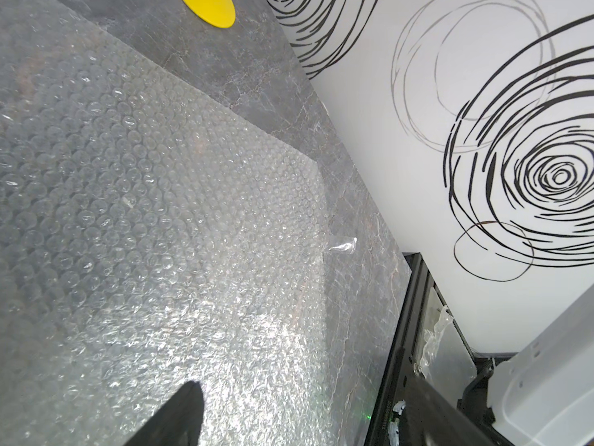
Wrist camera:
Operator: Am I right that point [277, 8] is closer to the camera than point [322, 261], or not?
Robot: Nope
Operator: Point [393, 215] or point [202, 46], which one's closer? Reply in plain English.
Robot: Point [202, 46] and point [393, 215] differ in depth, and the closer of them is point [202, 46].
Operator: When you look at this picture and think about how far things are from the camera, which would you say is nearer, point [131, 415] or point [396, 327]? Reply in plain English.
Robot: Between point [131, 415] and point [396, 327], the lens is nearest to point [131, 415].
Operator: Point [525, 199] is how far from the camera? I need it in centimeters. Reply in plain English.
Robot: The camera is separated from point [525, 199] by 41.3 cm.
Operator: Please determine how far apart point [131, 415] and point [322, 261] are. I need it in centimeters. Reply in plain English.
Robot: A straight line from point [131, 415] to point [322, 261] would be 21.3 cm long.
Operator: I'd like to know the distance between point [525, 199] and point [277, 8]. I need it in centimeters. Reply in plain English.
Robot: The real-world distance between point [525, 199] and point [277, 8] is approximately 47.9 cm.
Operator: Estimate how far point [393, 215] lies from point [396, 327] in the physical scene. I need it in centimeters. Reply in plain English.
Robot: The 3D distance between point [396, 327] and point [393, 215] comes to 20.0 cm.
